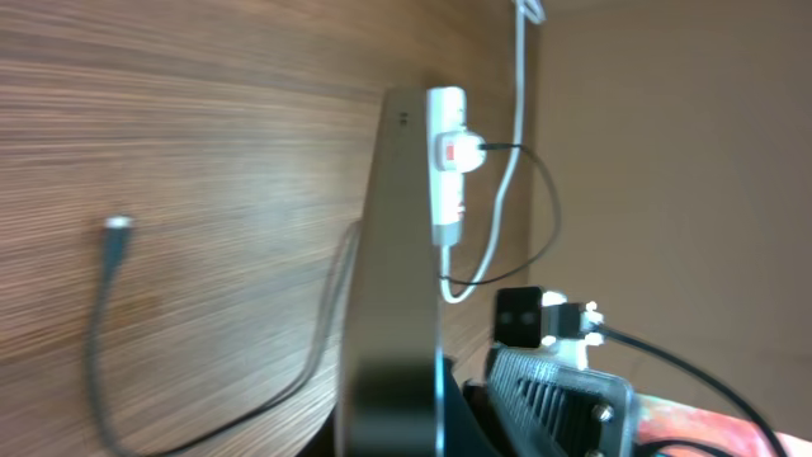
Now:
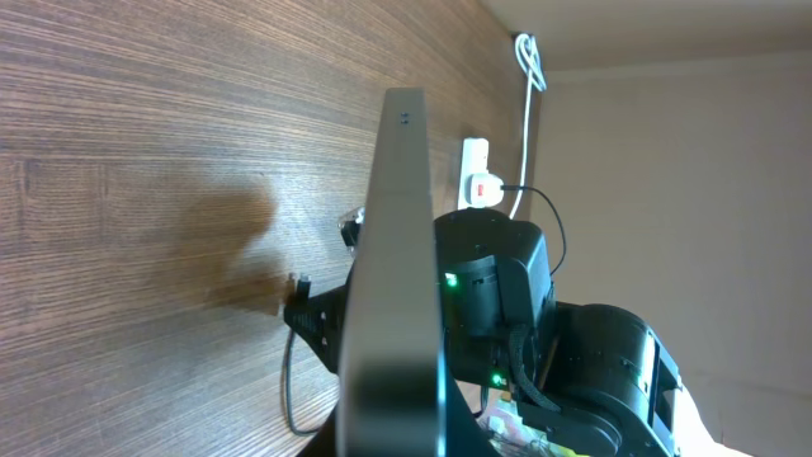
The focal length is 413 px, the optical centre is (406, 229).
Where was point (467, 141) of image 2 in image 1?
[433, 92]
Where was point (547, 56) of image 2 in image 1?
out of view
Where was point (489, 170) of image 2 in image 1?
[467, 127]
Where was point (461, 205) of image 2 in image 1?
[431, 172]
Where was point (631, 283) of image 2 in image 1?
[653, 248]
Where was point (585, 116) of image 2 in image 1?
[593, 50]
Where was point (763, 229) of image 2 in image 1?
out of view
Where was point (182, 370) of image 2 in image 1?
out of view
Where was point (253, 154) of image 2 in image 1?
[39, 132]
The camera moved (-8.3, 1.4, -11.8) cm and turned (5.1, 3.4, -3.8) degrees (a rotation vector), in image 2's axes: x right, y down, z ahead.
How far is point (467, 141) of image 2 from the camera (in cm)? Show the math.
Same point in image 1: (433, 92)
Lens distortion: small
Corrected for the turn = (433, 92) rotated by (-5.1, -3.4, 3.8) degrees = (416, 133)
Parallax in x = 416 - 467 = -51 px
Pixels from centre = 416 - 406 = 10 px
Depth = (focal length * move right - pixels from centre * move ahead) / parallax = (413 * (-8.3) - 10 * (-11.8)) / (-51) = (-3427.9 - (-118)) / (-51) = -3309.9 / (-51) = 64.9 cm
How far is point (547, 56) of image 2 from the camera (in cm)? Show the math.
Same point in image 1: out of view, so can't triangulate
Depth by eye: about 88.5 cm
